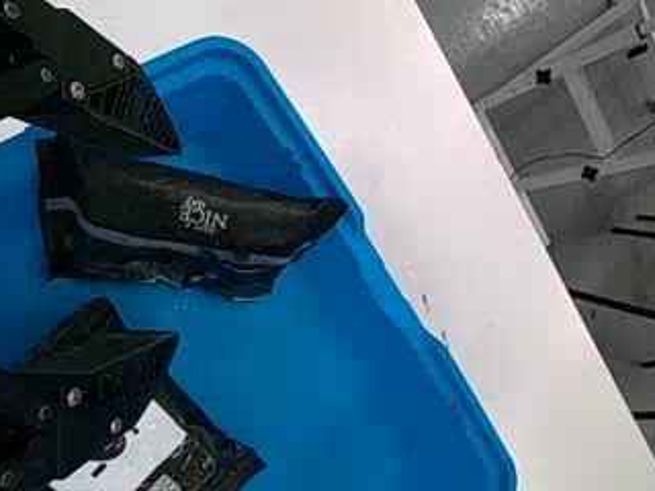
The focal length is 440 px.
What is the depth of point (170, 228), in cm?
20.1
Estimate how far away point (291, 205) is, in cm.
21.6
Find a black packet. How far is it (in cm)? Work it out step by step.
Pixel: (148, 221)
Edges: (38, 203), (294, 260)
Apparent size = sqrt((294 - 38)**2 + (260 - 203)**2) = 262 px
True size ~ 12.1 cm
Depth = focal length * true size / apparent size = 440 * 12.1 / 262 = 20.3 cm
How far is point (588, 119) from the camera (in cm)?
106.1
